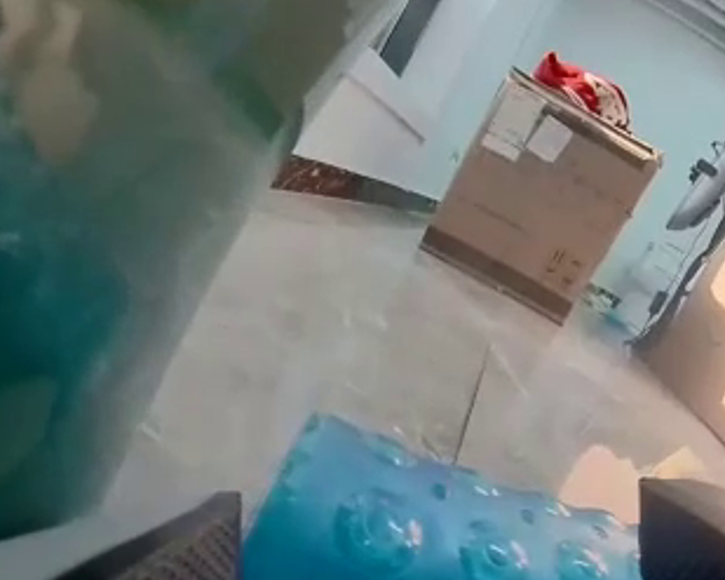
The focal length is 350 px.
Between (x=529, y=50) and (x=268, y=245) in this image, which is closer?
(x=268, y=245)

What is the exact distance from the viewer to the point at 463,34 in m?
1.322

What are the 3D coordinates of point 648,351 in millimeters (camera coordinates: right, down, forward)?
(987, 201, 969)

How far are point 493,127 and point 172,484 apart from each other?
3.067ft

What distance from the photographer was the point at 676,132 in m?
1.904

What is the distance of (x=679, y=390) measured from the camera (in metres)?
0.734

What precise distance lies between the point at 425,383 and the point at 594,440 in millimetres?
231

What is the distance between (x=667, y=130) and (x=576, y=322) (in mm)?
2235

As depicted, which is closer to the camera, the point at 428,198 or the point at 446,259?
the point at 446,259

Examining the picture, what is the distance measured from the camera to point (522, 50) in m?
1.864

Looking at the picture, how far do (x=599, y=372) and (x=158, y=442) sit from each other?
0.749 m

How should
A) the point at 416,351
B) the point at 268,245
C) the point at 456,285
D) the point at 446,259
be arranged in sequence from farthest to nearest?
the point at 446,259 > the point at 456,285 > the point at 268,245 > the point at 416,351

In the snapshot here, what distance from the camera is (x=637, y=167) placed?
696 millimetres

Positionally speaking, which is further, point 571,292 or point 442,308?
point 571,292

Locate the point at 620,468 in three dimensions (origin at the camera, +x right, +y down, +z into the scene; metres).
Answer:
(0.287, 0.203, 0.303)

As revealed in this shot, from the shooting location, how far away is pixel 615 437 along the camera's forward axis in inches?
14.49

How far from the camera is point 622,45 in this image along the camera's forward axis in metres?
1.957

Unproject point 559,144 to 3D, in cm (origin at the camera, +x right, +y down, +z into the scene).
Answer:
(47.2, -37.5, 76.4)

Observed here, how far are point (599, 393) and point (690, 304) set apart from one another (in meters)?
0.745

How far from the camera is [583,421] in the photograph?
1.243ft

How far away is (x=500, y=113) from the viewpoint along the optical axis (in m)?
0.806

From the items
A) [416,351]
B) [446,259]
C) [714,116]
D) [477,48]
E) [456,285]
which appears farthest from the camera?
[714,116]

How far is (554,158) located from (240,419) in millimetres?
887
